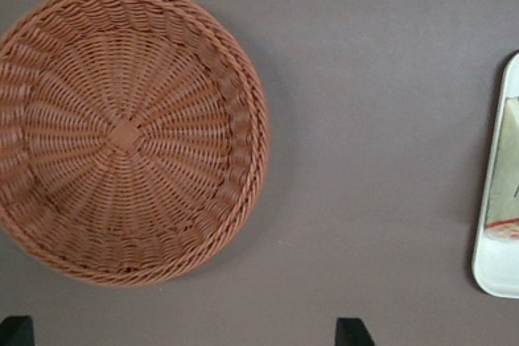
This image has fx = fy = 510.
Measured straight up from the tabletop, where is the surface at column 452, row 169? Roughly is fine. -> It's 0 millimetres up.
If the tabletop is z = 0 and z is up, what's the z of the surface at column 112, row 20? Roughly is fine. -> Its height is 29 millimetres.
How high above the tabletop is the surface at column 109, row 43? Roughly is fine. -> Its height is 17 millimetres.
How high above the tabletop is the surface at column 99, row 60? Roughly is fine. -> It's 16 millimetres up.
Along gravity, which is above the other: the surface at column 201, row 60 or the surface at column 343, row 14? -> The surface at column 201, row 60 is higher.
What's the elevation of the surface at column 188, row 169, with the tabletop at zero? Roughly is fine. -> It's 17 millimetres up.
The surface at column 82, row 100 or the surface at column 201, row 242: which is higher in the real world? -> It's the surface at column 201, row 242.
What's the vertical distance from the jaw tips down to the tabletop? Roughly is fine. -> The drop is 389 millimetres.
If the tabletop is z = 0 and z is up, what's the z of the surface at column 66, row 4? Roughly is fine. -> Its height is 58 millimetres.
